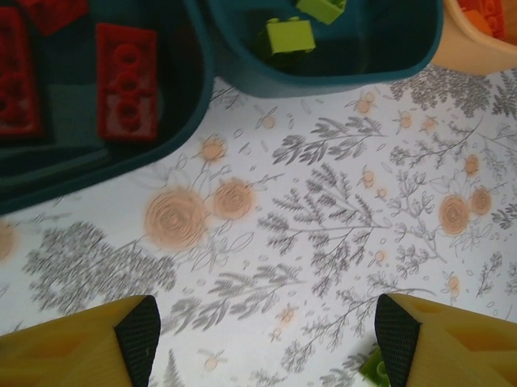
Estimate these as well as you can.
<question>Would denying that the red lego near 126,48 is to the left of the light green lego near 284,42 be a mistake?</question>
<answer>yes</answer>
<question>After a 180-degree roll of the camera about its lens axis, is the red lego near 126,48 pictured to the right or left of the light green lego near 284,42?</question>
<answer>right</answer>
